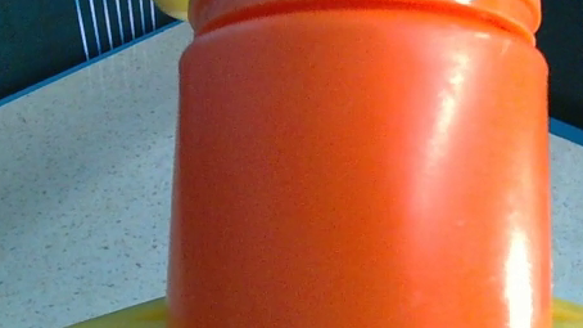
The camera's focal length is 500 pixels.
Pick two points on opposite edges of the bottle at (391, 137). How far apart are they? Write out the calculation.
Real size ≈ 4.6 cm
Edge pixels: (177, 137), (547, 137)
Size in pixels = 547 − 177 = 370 px
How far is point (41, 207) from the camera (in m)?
0.414
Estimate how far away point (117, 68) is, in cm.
59.0
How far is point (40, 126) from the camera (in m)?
0.490
